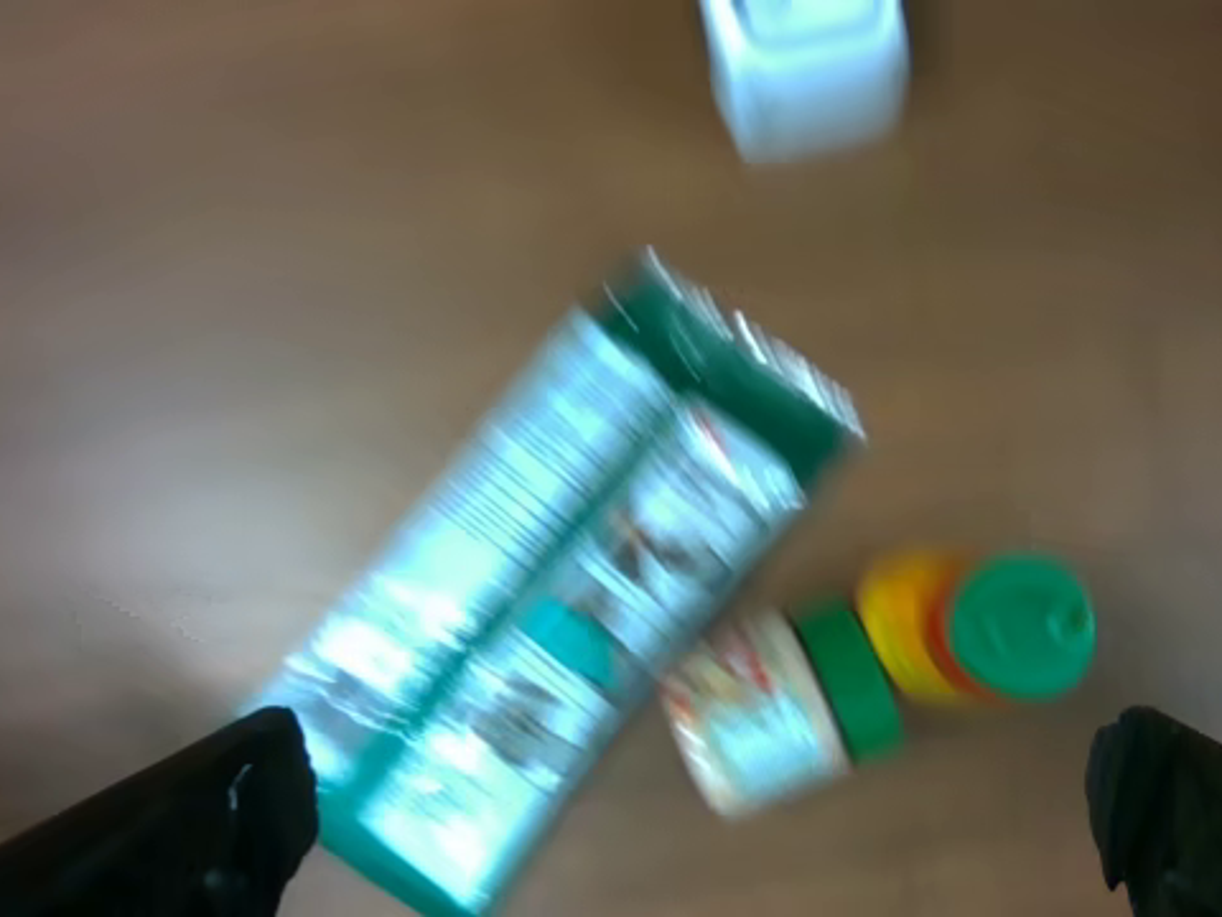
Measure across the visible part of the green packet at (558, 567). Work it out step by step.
Physical span ≈ 30.1 cm
Opposite edges: (335, 849), (749, 327)
Span in pixels = √((749 − 335)² + (849 − 327)²) = 666 px
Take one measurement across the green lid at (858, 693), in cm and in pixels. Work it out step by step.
Physical span ≈ 6.4 cm
Opposite edges: (820, 605), (883, 752)
Span in pixels = √((883 − 820)² + (752 − 605)²) = 160 px
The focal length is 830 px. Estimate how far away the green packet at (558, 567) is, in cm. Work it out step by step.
Depth = focal length × physical span ÷ span in pixels = 830 × 30.1 ÷ 666 = 37.5 cm
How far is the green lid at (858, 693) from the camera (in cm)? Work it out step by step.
Depth = focal length × physical span ÷ span in pixels = 830 × 6.4 ÷ 160 = 33.2 cm
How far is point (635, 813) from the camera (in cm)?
36.6
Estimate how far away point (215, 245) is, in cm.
41.9
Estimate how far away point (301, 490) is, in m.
0.396
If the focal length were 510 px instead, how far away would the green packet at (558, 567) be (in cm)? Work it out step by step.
Depth = focal length × physical span ÷ span in pixels = 510 × 30.1 ÷ 666 = 23.0 cm
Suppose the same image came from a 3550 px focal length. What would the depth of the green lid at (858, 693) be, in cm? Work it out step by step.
Depth = focal length × physical span ÷ span in pixels = 3550 × 6.4 ÷ 160 = 142.0 cm
